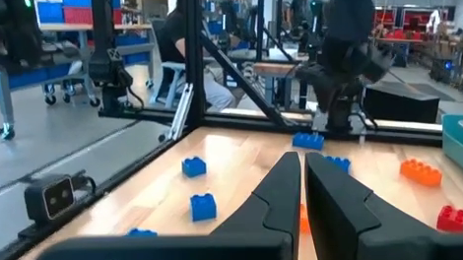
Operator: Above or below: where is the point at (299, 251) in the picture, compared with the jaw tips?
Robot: In the picture, the point at (299, 251) is below the jaw tips.
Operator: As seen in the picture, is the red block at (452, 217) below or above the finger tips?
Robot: The red block at (452, 217) appears below the finger tips in the picture.
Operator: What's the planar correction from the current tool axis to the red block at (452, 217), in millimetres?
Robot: Shift 228 millimetres right and 227 millimetres down.
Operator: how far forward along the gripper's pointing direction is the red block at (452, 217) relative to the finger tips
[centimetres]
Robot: 25.4 centimetres forward.
